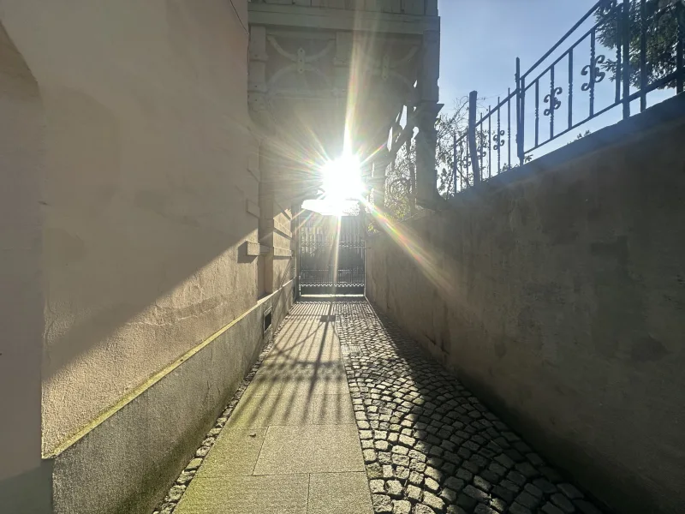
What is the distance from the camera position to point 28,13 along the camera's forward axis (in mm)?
1243

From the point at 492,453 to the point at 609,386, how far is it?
3.65ft

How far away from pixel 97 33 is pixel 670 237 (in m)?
3.45

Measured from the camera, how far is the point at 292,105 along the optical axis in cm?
472

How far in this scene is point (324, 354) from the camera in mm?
5059

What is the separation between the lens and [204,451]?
2.52 meters

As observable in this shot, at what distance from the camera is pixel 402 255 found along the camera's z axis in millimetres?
6609

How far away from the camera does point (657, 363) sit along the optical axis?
1651 mm

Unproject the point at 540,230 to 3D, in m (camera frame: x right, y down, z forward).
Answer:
(1.73, -0.24, 2.46)

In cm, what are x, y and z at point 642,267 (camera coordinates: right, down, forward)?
(183, 7, 172)

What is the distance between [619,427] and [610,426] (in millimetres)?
67

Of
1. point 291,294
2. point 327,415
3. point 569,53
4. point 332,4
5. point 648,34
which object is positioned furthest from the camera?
point 291,294

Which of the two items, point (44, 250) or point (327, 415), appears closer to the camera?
point (44, 250)

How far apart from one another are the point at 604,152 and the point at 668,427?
1.72 meters

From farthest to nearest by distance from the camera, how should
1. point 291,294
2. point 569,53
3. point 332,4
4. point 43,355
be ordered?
point 291,294
point 332,4
point 569,53
point 43,355

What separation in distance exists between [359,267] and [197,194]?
37.9 ft

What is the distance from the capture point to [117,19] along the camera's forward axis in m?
1.75

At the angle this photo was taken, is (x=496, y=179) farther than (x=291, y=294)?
No

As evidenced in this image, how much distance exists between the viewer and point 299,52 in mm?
4078

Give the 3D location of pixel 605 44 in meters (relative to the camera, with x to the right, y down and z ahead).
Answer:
(2.20, -1.77, 2.35)

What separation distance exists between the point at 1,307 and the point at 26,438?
590 millimetres

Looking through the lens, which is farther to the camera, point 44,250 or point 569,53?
point 569,53

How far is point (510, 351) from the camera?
2834 mm
